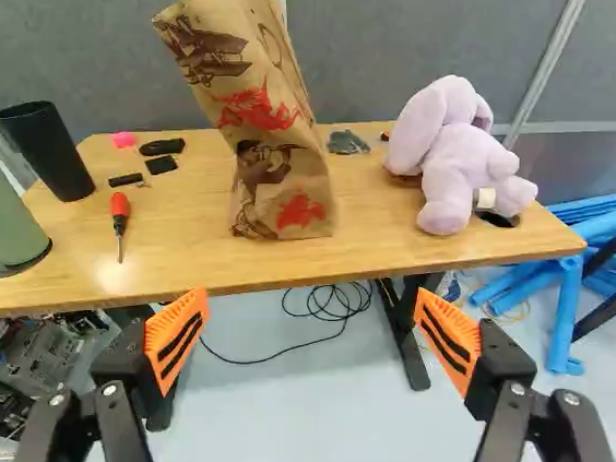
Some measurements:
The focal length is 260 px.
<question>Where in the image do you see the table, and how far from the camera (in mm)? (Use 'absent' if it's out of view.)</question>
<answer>(377, 225), 464mm</answer>
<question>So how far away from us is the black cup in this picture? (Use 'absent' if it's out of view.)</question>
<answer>459mm</answer>
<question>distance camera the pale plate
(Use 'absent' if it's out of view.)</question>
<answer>absent</answer>
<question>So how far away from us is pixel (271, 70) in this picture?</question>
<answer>270mm</answer>
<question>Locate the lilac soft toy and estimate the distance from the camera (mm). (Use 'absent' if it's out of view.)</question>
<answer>(458, 172), 425mm</answer>
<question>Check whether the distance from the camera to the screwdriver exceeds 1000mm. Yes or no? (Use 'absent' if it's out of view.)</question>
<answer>No</answer>
